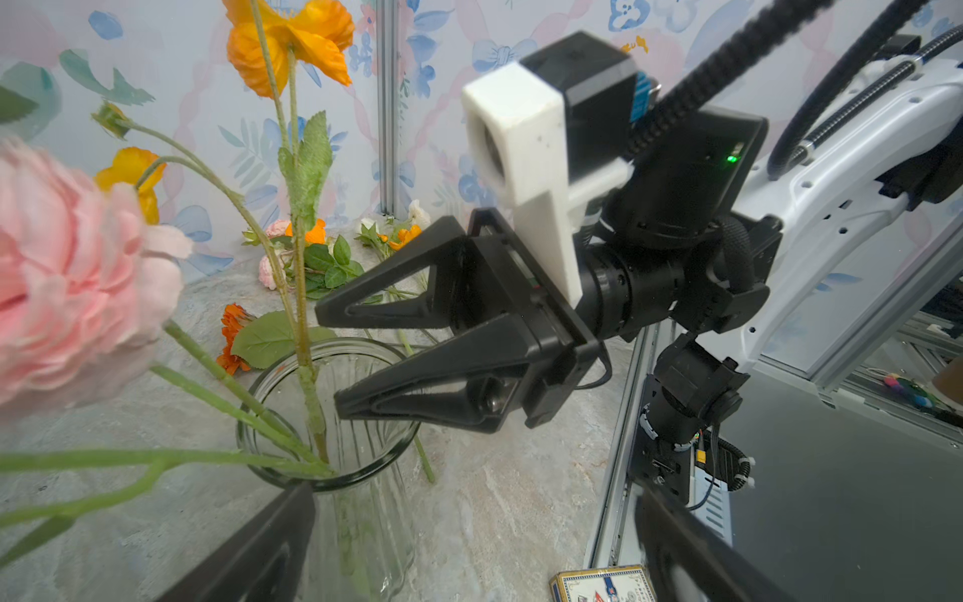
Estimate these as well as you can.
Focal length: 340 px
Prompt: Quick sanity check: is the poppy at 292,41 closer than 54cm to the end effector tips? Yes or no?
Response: yes

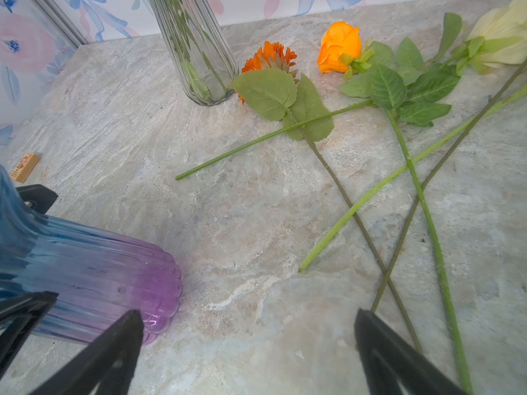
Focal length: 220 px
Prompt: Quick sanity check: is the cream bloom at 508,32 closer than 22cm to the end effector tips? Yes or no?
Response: no

